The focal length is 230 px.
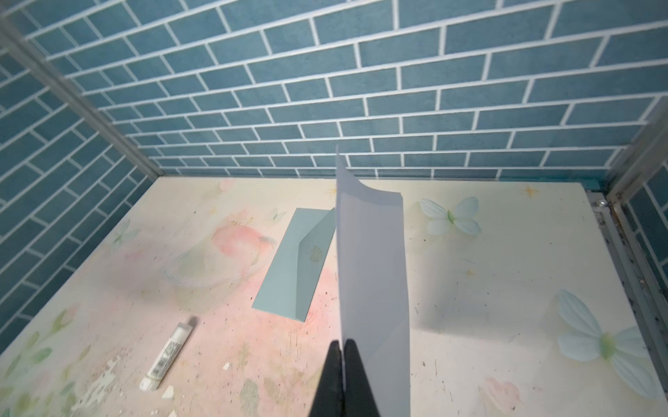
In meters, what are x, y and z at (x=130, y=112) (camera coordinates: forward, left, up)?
(0.639, 0.569, 0.271)

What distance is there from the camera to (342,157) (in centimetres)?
55.6

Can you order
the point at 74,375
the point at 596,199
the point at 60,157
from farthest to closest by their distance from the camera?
the point at 60,157 → the point at 74,375 → the point at 596,199

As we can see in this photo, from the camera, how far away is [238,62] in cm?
44.4

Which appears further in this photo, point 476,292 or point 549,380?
point 476,292

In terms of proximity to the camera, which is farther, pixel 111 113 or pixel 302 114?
pixel 111 113

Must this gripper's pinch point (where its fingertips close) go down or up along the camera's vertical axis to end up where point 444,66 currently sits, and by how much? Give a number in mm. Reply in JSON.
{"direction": "up", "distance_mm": 266}

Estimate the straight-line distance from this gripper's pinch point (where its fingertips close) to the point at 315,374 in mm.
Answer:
299

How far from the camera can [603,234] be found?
1.222 feet

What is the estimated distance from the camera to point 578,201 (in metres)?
0.40

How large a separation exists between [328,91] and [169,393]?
55.0cm

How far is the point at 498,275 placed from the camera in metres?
0.36

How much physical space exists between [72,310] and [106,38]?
22.13 inches

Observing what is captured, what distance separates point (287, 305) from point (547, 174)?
0.53 m

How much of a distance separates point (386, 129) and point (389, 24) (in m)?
0.16

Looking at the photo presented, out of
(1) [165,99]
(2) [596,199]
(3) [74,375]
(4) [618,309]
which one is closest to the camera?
(4) [618,309]

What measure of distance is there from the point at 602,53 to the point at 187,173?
39.21 inches

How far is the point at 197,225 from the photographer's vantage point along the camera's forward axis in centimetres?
60.1

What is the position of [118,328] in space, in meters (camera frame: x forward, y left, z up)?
(0.478, 0.451, -0.209)

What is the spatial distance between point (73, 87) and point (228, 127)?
43.9 centimetres

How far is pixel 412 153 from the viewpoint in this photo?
49.3 cm

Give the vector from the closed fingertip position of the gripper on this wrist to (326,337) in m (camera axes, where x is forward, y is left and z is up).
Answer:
(0.275, 0.019, -0.124)

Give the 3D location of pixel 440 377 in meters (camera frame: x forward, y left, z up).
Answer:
(0.306, -0.131, -0.194)

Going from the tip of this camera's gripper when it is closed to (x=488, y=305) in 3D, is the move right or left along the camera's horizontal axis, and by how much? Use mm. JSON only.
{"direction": "right", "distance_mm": 217}

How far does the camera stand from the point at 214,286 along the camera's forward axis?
1.563 ft

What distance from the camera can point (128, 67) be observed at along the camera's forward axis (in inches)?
20.61

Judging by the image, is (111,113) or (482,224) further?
(111,113)
